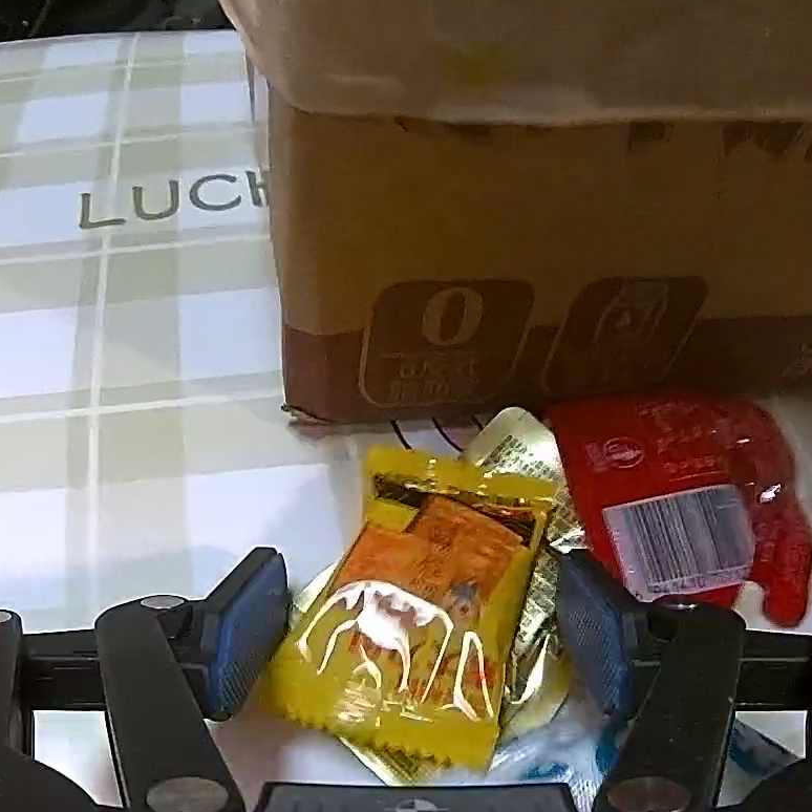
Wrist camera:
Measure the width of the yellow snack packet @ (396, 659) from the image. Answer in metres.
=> about 0.035 metres
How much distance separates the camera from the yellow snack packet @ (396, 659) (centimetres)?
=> about 13.0 centimetres
